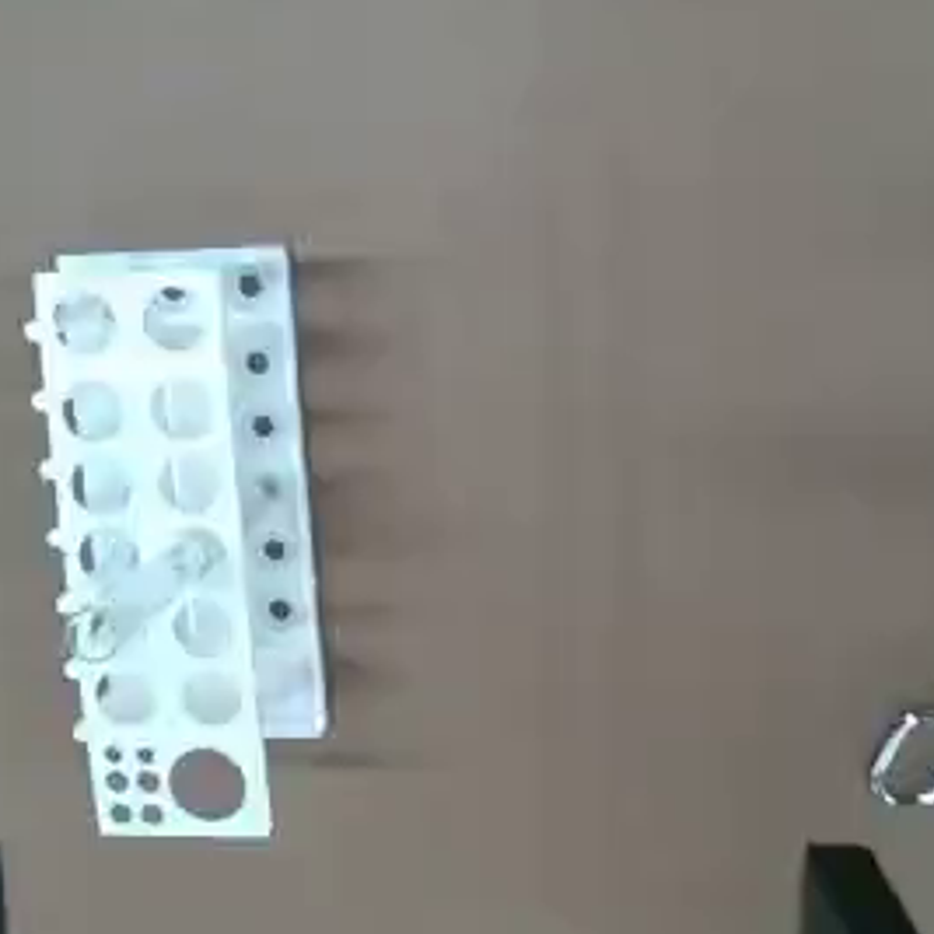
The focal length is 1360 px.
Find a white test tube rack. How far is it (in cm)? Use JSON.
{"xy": [173, 536], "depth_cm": 50.3}
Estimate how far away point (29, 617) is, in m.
0.624
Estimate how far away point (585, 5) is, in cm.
53.6
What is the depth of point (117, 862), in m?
0.648
